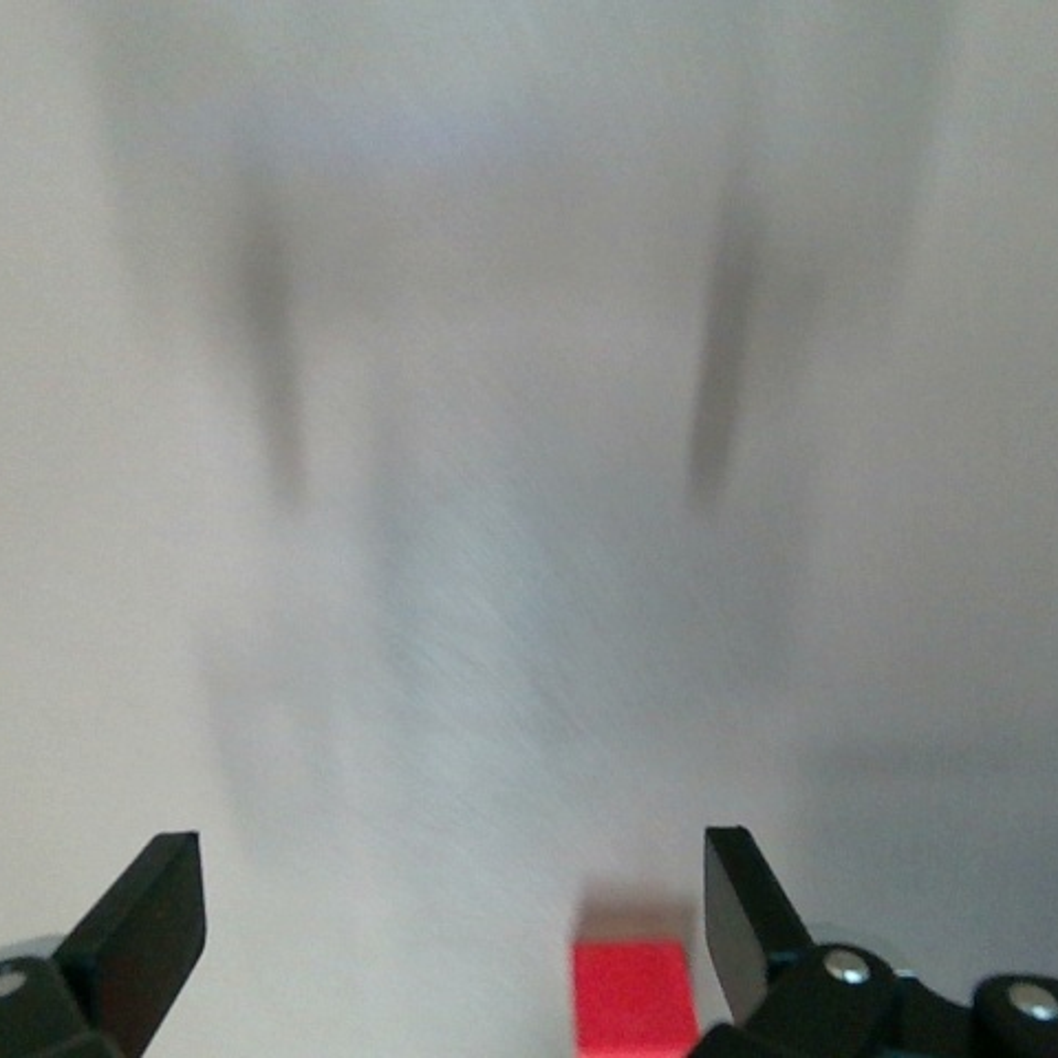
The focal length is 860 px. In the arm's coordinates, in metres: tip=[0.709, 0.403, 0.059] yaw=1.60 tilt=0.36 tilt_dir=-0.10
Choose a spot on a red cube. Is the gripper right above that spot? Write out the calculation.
Red cube: at (638, 995)
Spot straight below the gripper: (479, 630)
Offset right in the picture ≈ 0.049 m
Offset up in the picture ≈ -0.131 m
Picture right, in the arm's axes = (cos(yaw), sin(yaw)) = (cos(1.60), sin(1.60)) = (-0.029, 1.000)
Picture up, in the arm's axes = (-sin(yaw), cos(yaw)) = (-1.000, -0.029)
Move = offset right × picture right + offset up × picture up = 0.049 × (-0.029, 1.000) + (-0.131) × (-1.000, -0.029) = (0.130, 0.053) m
Goal = tip + move = (0.709, 0.403) + (0.130, 0.053) = (0.839, 0.456) m
Distance to move = √(0.130² + 0.053²) = 0.140 m
Lined up (within 0.02 m)? 0.140 ≥ 0.02, so no
